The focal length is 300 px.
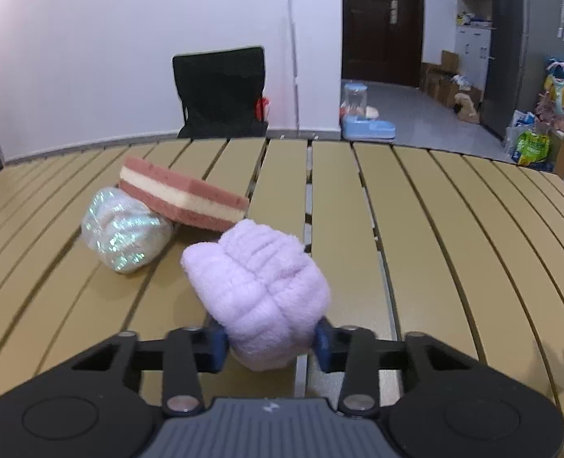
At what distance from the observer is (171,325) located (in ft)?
0.593

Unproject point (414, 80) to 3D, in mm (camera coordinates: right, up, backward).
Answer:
(1685, 1896, -3245)

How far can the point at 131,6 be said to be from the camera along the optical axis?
1.175 metres

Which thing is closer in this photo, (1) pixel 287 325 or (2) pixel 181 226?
(1) pixel 287 325

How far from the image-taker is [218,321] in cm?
11.9

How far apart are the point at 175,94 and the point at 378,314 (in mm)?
1699

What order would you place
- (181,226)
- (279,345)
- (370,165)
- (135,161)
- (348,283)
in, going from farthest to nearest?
(370,165), (181,226), (135,161), (348,283), (279,345)

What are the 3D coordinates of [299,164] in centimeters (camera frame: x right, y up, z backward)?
(2.1, 7.9, -36.1)

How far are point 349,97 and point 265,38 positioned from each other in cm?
55.2

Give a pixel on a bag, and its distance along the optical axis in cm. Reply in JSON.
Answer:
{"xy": [126, 231], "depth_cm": 19.3}

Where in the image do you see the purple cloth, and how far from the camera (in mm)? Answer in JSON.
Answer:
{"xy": [259, 291], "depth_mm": 122}

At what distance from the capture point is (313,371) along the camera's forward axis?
156 millimetres

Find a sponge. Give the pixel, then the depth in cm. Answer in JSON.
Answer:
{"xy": [183, 193], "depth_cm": 19.2}

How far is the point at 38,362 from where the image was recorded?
0.480 feet

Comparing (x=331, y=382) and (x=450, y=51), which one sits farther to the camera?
(x=450, y=51)

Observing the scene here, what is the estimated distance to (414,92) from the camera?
3.127 meters

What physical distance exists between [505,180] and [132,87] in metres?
1.829

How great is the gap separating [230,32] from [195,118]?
1.967 feet

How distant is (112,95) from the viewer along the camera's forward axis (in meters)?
1.513

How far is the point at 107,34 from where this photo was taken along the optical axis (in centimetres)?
126.7
